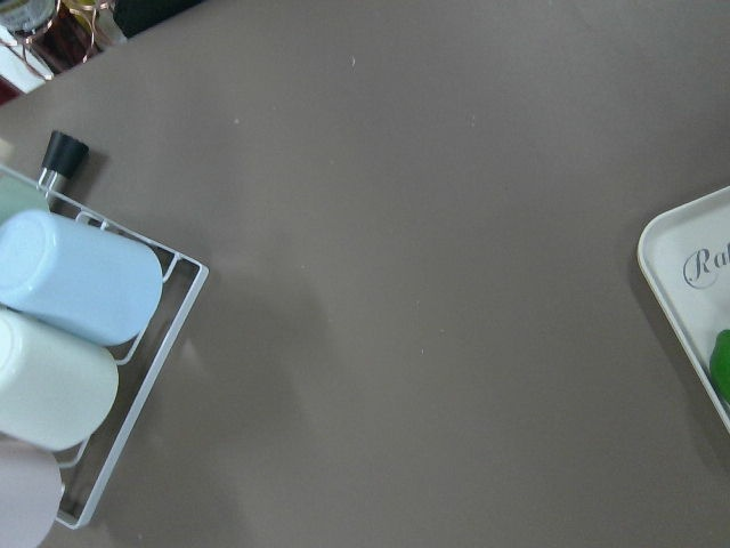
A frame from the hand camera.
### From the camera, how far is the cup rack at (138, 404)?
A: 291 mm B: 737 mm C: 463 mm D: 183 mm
C

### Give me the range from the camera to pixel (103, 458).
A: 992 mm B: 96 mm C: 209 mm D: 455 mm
D

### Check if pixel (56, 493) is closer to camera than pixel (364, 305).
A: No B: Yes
B

